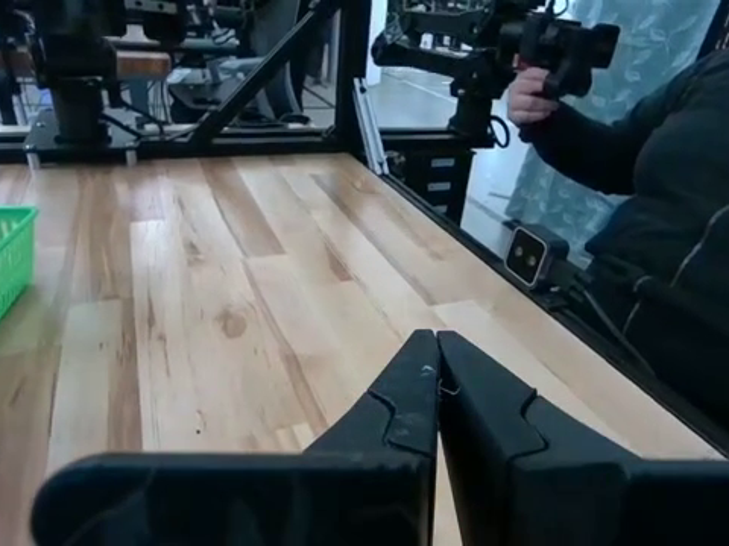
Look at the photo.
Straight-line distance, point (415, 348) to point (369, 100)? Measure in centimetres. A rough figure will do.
73
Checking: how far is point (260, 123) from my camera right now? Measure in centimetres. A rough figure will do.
82
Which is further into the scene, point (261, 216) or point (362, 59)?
point (362, 59)
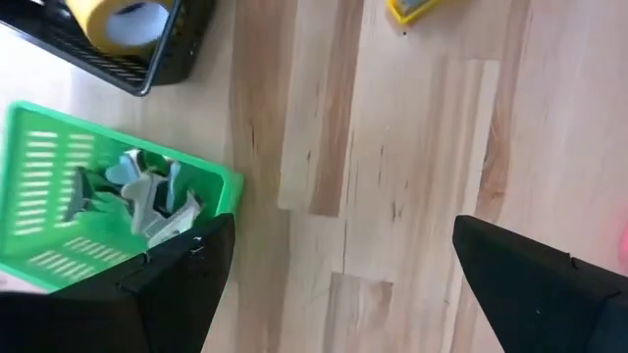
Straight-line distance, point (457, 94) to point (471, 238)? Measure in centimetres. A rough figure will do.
13
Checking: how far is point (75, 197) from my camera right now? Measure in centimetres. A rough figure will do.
22
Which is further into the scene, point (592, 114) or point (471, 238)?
point (592, 114)
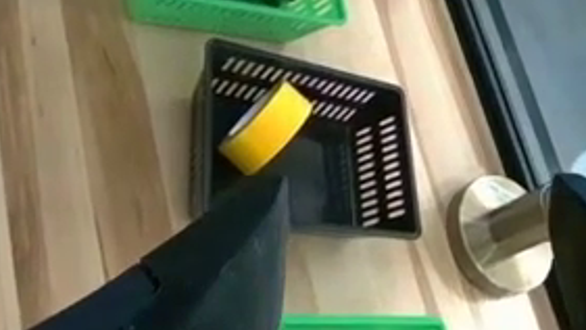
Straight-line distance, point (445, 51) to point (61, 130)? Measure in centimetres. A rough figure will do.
35
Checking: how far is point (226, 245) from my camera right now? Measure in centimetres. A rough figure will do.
8
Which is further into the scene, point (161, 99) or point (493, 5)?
point (493, 5)
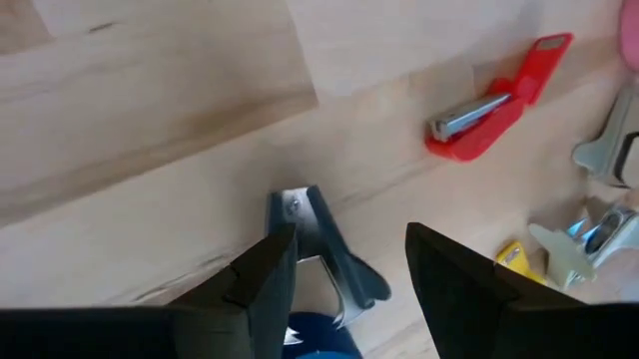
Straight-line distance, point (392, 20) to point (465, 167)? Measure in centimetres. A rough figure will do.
7
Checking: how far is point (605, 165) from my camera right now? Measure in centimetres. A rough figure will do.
17
